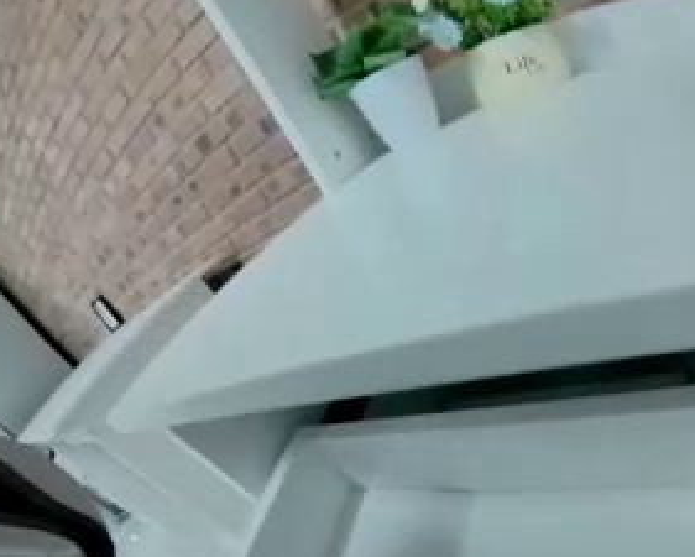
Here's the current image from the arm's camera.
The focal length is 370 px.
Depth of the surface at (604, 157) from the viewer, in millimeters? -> 135 mm
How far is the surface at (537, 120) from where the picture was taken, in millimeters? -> 268 mm
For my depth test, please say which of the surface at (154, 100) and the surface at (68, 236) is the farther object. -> the surface at (68, 236)
